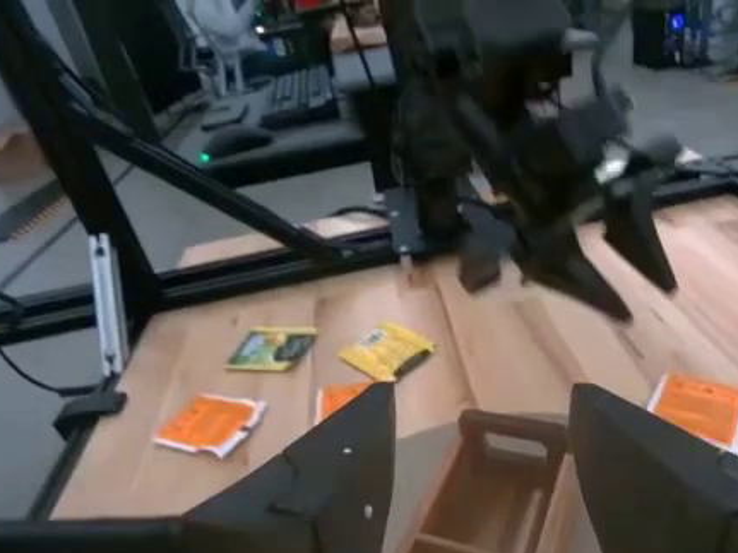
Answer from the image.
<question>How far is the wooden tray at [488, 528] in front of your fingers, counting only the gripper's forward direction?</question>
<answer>~17.7 cm</answer>
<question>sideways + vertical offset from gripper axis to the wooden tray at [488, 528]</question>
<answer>right by 2.1 cm, then down by 18.9 cm</answer>
